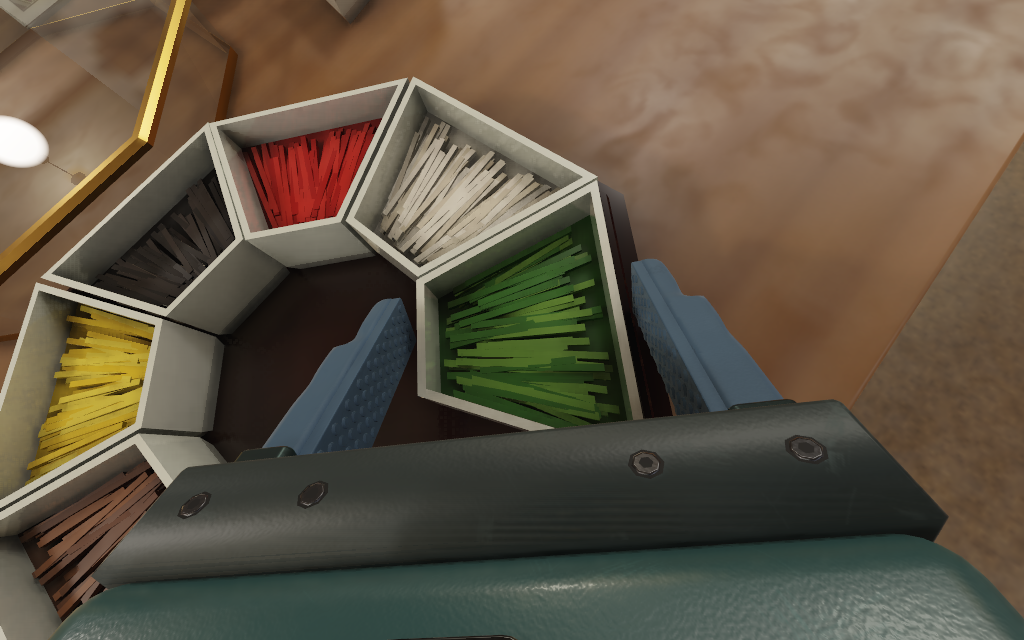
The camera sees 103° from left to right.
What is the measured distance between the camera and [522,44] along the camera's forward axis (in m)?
0.249

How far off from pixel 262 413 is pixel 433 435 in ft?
0.269

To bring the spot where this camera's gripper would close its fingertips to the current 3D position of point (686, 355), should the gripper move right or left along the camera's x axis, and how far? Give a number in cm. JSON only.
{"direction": "right", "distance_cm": 3.9}

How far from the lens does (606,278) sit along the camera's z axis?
14.3 centimetres

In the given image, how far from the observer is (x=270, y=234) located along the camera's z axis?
0.174 m

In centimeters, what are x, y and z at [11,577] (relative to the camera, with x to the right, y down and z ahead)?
(-18.5, 9.5, 15.2)

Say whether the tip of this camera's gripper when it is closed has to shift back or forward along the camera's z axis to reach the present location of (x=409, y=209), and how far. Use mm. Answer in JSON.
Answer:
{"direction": "forward", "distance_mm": 28}

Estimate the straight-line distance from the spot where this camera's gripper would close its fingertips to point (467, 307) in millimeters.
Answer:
23

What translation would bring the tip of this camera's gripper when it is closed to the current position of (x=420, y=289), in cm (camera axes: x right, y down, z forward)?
(-3.6, -0.5, 0.0)

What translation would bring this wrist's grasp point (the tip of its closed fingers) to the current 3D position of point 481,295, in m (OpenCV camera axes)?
(-0.014, -0.003, 0.009)

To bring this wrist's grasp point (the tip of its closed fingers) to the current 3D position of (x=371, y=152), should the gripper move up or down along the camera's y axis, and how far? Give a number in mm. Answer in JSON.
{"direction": "up", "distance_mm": 67}

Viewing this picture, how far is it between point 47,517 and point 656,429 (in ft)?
0.794

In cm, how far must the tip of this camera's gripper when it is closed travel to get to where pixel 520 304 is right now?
0.5

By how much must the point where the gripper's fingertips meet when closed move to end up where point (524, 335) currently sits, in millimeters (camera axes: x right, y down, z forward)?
(3, 12, 1)

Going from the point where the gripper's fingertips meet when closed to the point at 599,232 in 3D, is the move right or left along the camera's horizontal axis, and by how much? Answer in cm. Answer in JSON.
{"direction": "right", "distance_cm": 3.0}

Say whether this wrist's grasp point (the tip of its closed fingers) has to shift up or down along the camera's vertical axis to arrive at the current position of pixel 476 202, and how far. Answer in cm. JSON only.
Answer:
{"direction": "up", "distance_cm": 4.5}

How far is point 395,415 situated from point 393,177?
107 mm

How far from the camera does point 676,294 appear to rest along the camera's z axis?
0.384ft

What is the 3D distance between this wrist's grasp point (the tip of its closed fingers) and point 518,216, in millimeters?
33

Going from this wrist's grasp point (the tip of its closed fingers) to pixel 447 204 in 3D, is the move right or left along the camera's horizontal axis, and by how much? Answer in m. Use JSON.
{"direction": "left", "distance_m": 0.030}
